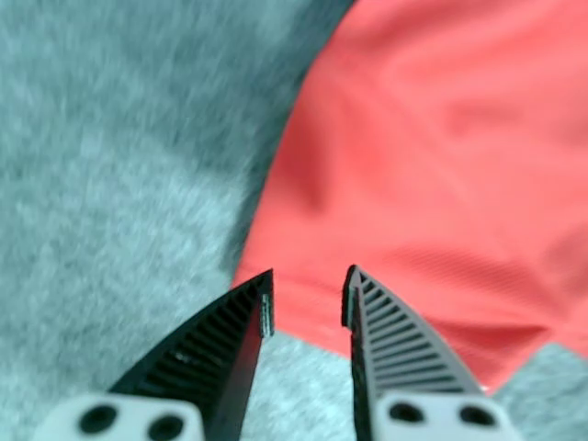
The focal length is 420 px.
Pixel (319, 59) sits 0.15 m from the camera.
A string stretched from pixel (204, 378) to pixel (319, 59) would measure 0.11 m.
The distance from pixel (457, 255) to pixel (198, 53) is 0.12 m.
Measured point to point, pixel (337, 308) and pixel (288, 413) are 0.05 m apart.
